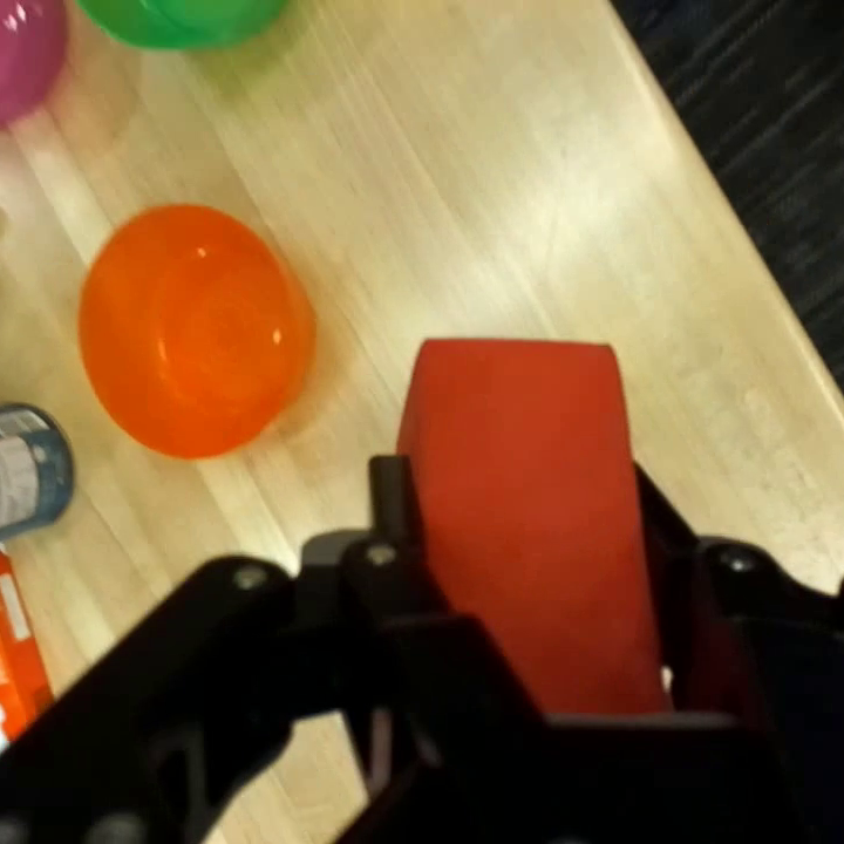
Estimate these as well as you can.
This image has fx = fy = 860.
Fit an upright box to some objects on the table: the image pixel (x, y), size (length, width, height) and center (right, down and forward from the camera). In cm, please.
1. orange bowl: [195, 337]; [11.7, 11.6, 3.8]; [-11.6, -4.7, 43.6] cm

